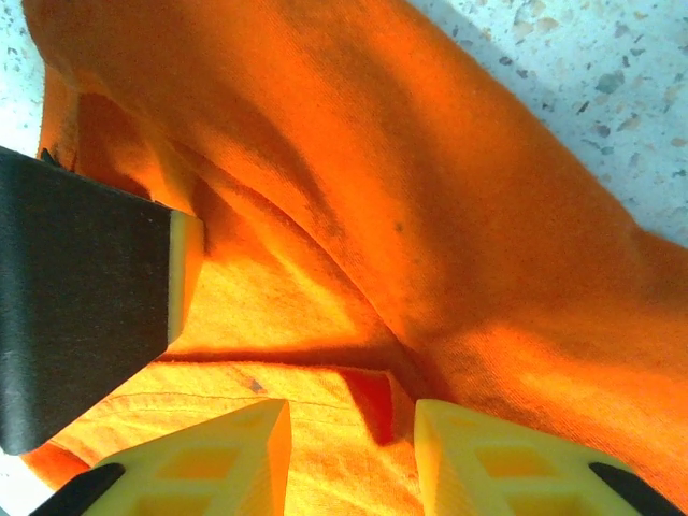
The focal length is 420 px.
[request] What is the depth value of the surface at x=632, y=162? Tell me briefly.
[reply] The depth is 91 millimeters.
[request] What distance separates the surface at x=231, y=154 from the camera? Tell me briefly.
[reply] It's about 110 millimeters away.
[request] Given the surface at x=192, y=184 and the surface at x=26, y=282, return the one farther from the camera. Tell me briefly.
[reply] The surface at x=192, y=184 is the more distant one.
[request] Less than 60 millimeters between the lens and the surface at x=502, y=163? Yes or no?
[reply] no
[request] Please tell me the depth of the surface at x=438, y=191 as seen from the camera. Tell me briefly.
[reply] About 102 millimeters.
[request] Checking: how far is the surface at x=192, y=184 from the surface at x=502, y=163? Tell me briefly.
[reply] 89 millimeters or so.
